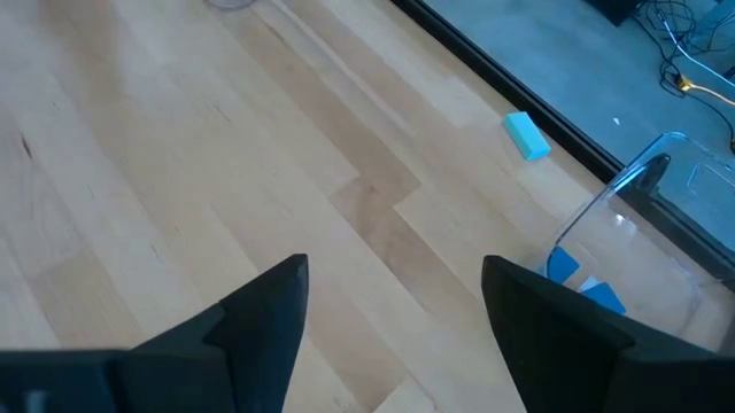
Operator: How far is the bright blue block at pixel (534, 148) from where the fingertips are? Roughly is fine. Answer in a sentence.
Robot: Distance from the claw tips to the bright blue block at pixel (534, 148) is estimated at 38 cm.
